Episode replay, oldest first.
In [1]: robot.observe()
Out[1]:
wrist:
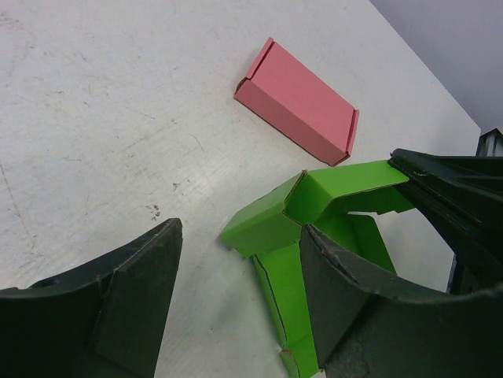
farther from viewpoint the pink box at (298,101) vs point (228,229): the pink box at (298,101)
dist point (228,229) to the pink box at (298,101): 16.1 cm
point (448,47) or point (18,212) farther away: point (448,47)
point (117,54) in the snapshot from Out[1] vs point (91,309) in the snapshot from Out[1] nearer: point (91,309) in the snapshot from Out[1]
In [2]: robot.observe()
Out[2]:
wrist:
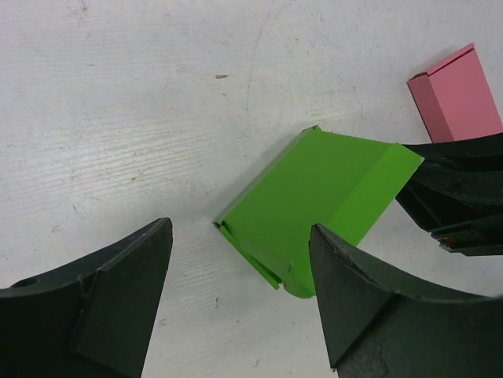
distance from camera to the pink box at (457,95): 34.4 cm
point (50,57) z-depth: 24.5 cm
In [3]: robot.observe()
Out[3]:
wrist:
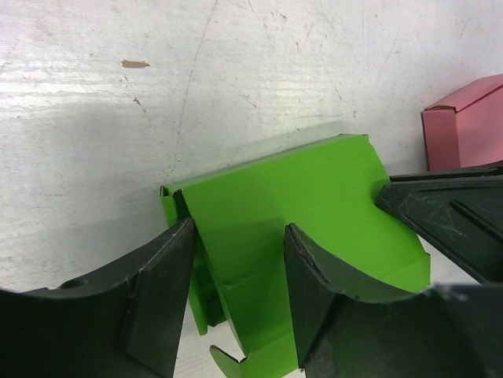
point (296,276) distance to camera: 10.9 cm
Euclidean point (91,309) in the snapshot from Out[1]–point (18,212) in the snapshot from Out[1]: 14.2 cm
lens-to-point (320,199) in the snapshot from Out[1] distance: 15.8 cm
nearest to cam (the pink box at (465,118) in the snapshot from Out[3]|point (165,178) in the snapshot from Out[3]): point (165,178) in the snapshot from Out[3]
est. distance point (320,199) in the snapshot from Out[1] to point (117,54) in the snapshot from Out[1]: 20.7 cm
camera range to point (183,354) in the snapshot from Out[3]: 18.8 cm
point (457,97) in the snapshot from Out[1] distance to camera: 65.1 cm
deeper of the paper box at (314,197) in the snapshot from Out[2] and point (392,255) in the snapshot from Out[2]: point (392,255) in the snapshot from Out[2]
